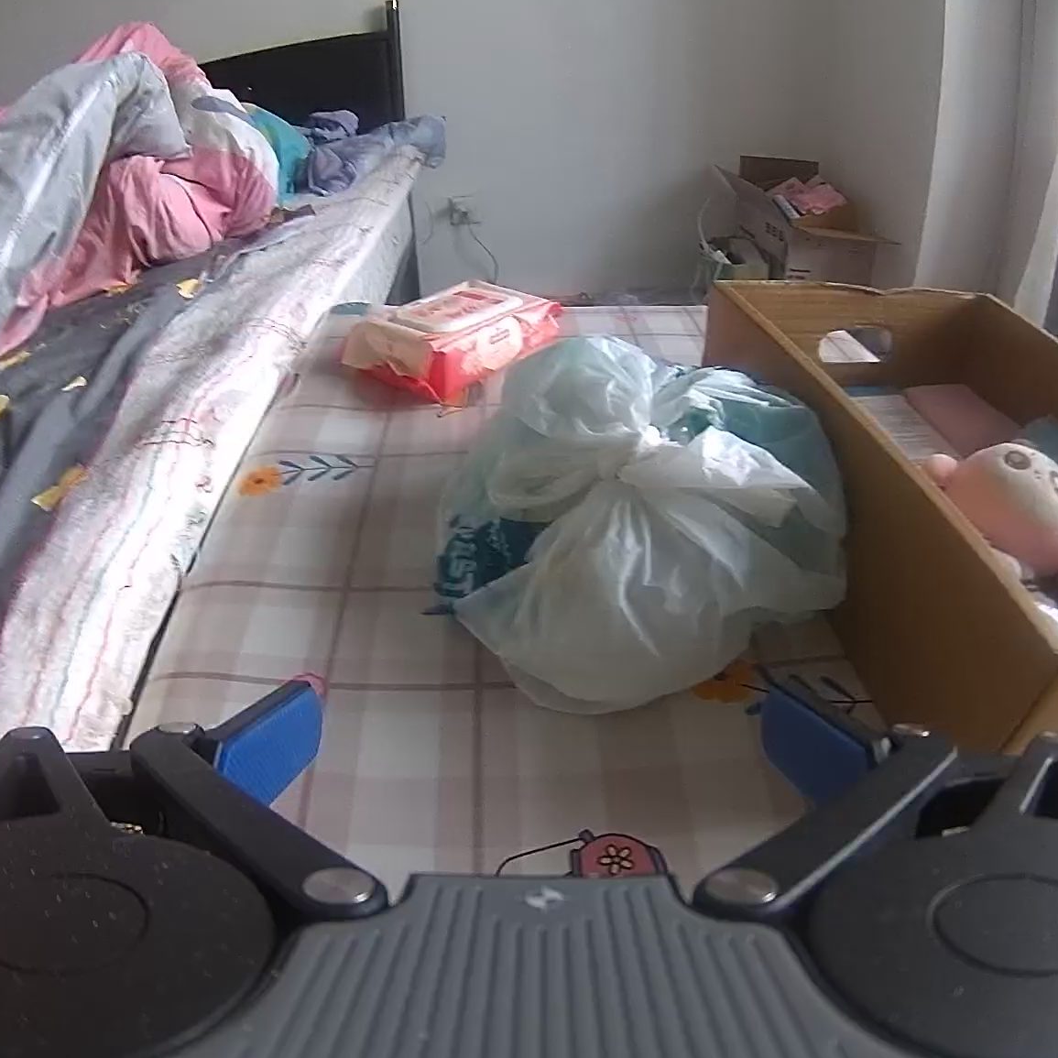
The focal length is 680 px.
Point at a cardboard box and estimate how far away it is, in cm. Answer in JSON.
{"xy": [949, 645], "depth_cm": 25.8}
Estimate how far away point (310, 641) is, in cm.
36.1
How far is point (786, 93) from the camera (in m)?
1.73
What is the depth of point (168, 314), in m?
0.70
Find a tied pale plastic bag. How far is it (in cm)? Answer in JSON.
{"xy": [638, 512], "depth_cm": 32.1}
